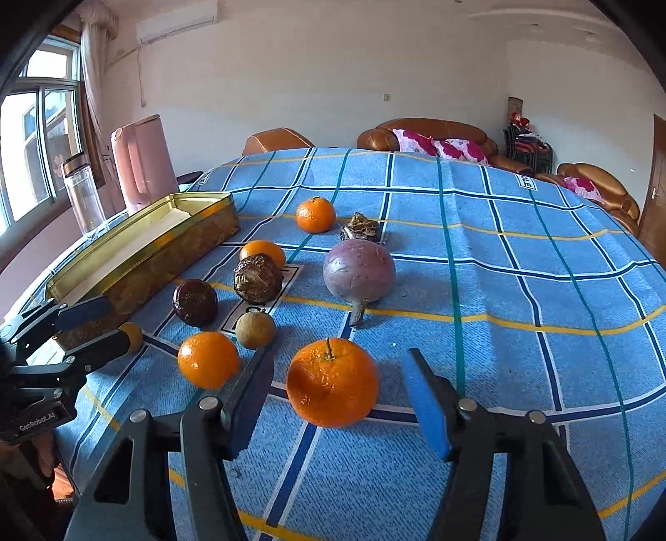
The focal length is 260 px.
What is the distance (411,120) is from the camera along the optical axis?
231.3cm

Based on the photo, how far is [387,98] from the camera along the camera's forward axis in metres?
2.250

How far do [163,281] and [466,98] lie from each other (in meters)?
3.891

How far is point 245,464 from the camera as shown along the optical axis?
104mm

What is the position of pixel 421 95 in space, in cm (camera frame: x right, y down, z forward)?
(101.7, -228.4, 231.1)

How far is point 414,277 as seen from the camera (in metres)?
0.217

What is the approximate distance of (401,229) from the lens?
11.36 inches

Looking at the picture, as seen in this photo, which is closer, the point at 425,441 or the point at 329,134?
the point at 425,441

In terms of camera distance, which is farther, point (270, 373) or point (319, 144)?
point (319, 144)

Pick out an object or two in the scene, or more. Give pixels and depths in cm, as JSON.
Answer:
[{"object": "purple fruit", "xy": [359, 271], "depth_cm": 16.8}]

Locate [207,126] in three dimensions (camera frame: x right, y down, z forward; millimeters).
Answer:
(-1225, -1522, 1849)

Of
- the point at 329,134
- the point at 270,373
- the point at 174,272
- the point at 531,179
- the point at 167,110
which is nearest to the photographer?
the point at 270,373

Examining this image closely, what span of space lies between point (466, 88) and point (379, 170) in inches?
142.58

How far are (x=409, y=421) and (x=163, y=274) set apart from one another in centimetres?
27.4

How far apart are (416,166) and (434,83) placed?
10.423 feet

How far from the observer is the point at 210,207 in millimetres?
271

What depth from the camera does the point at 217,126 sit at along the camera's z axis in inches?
74.59

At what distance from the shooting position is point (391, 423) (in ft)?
0.394
